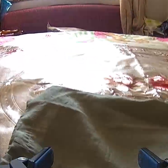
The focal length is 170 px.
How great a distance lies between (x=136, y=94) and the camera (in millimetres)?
362

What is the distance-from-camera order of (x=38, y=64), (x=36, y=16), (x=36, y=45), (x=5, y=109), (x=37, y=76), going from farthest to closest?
(x=36, y=16) > (x=36, y=45) > (x=38, y=64) > (x=37, y=76) > (x=5, y=109)

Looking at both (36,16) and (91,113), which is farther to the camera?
(36,16)

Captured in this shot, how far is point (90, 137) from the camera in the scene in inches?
7.08

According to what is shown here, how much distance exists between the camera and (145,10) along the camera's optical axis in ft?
6.88

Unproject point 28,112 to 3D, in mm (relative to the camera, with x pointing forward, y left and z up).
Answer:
(191, 66, -32)

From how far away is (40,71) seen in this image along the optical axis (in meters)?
0.43

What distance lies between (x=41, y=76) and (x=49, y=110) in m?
0.23

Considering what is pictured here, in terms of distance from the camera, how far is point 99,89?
1.210 ft

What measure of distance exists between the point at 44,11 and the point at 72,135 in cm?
214.8

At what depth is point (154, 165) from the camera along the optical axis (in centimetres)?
9.6

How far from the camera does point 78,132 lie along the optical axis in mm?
182

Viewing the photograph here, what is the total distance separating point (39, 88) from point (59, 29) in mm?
1701

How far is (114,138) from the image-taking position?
7.39 inches

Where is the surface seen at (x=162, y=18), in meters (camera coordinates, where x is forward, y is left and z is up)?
(2.131, -1.102, 1.002)

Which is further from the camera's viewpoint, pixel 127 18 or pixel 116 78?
pixel 127 18

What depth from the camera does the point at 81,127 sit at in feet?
0.61

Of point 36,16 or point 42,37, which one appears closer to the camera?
point 42,37

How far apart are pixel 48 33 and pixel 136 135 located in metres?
1.12

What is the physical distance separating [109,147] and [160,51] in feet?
2.40

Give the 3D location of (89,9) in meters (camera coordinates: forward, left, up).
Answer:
(2.038, -0.060, 0.980)

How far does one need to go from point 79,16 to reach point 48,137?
209.5 centimetres

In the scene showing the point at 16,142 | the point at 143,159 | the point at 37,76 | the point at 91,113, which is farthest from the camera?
the point at 37,76
